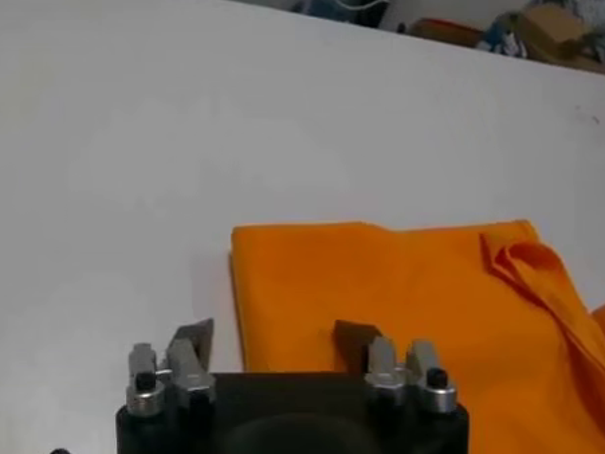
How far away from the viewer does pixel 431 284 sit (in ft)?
1.005

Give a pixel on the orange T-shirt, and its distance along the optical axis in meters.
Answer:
(427, 312), 0.291 meters

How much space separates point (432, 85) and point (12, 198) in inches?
18.90

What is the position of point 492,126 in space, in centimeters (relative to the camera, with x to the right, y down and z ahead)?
(21.9, -11.6, 53.4)

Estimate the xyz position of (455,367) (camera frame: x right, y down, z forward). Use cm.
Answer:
(9.3, 8.6, 28.2)

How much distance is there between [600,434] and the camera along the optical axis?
276mm

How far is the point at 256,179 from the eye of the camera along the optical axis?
0.336 meters

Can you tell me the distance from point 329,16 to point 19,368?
6.098 feet

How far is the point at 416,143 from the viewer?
45.1 cm

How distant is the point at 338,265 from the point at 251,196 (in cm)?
8.7

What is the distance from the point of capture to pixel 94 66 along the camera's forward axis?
359 millimetres

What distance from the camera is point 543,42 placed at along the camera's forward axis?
7.013 ft

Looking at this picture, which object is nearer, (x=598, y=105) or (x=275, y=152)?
(x=275, y=152)

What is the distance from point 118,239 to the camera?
25.8cm

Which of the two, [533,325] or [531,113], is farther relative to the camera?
[531,113]

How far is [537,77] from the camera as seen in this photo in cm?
70.1

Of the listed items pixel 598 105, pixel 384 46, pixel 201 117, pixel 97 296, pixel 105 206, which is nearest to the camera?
pixel 97 296

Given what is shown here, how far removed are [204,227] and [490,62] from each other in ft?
1.883
